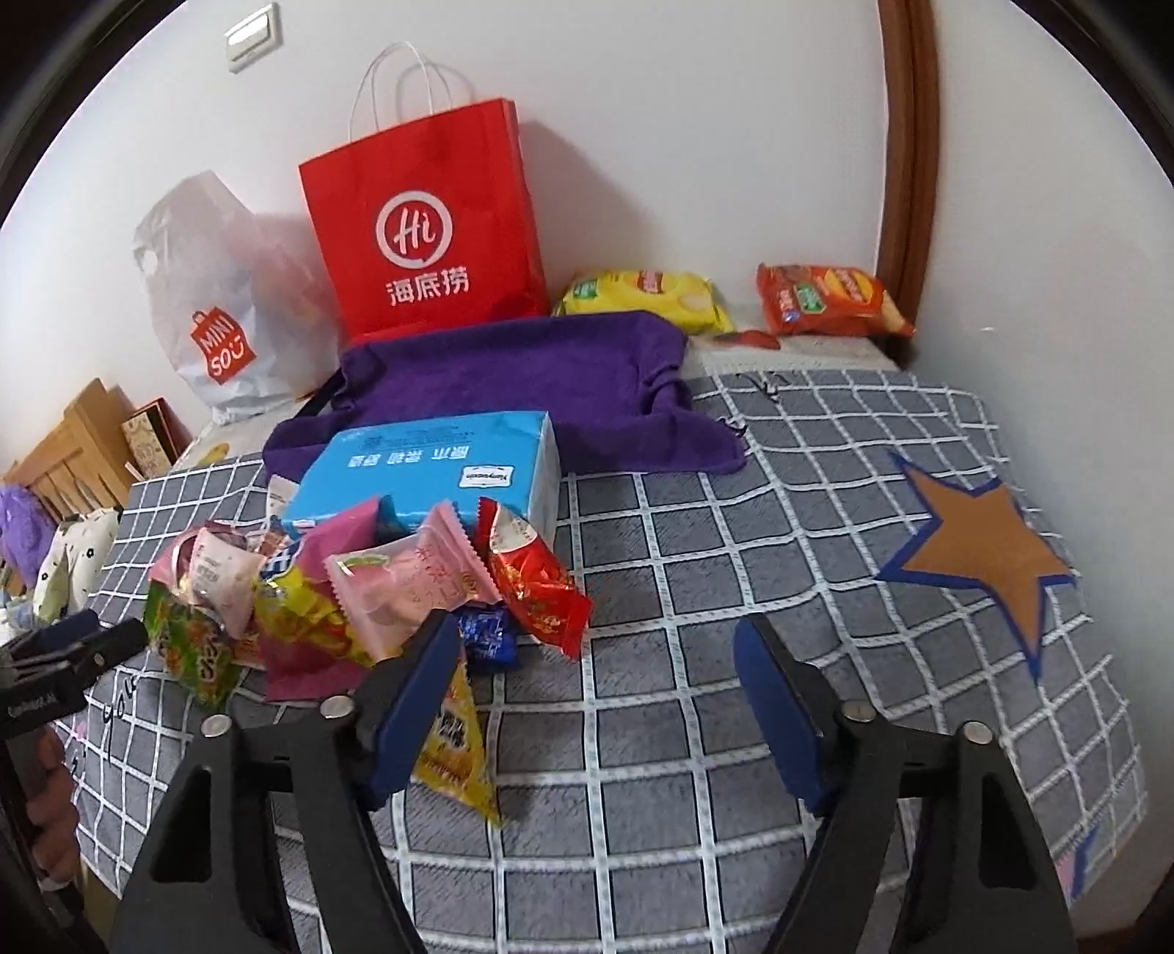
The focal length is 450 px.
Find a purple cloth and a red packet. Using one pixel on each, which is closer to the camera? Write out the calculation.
Purple cloth: pixel (513, 382), depth ≈ 40.0 cm
Red packet: pixel (543, 587), depth ≈ 18.2 cm
Depths: 18.2 < 40.0
Closer to the camera: red packet
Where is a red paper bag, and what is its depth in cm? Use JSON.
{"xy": [425, 227], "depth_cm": 36.6}
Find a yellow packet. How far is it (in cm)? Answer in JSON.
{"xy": [456, 742], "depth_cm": 14.6}
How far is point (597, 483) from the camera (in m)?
0.295
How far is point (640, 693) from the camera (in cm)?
19.0
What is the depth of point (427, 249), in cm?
38.2
